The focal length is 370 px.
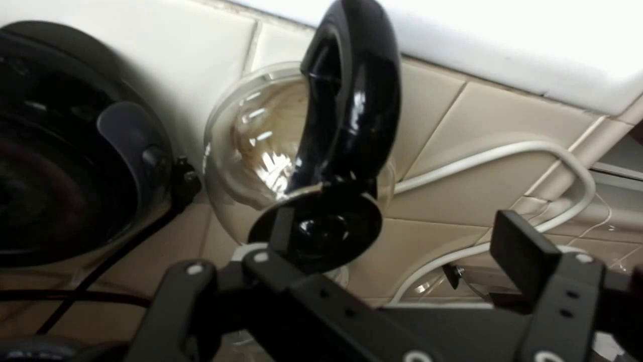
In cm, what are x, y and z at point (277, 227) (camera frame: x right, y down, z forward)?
(-1.8, 1.6, 13.8)

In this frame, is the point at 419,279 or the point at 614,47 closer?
the point at 614,47

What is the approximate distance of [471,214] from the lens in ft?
1.29

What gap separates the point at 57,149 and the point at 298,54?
13.8 centimetres

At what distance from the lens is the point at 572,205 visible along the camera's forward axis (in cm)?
40.3

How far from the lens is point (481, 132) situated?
0.31 m

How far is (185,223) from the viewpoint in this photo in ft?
1.01

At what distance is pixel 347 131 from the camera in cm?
13.6

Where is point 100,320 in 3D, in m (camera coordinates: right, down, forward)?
(-0.225, 0.138, 0.371)

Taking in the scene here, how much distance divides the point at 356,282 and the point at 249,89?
0.983 feet

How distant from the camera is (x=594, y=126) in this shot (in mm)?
333

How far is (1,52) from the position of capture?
0.556 feet

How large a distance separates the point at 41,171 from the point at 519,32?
29.8 centimetres

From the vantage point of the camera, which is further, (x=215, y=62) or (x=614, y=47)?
(x=614, y=47)

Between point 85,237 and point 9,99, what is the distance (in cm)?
8.8

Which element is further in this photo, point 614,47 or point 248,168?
point 614,47

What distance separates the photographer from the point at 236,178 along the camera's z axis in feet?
0.66

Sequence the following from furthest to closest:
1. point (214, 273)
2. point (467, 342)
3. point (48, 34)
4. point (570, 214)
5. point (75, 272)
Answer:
point (570, 214), point (75, 272), point (48, 34), point (214, 273), point (467, 342)

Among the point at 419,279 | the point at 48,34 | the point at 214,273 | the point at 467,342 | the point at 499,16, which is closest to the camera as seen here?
the point at 467,342

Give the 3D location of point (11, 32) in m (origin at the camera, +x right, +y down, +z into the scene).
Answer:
(-0.151, -0.073, 0.179)

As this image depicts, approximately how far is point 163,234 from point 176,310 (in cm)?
23.9

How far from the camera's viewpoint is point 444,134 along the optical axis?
0.995ft

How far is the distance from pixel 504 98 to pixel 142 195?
268mm
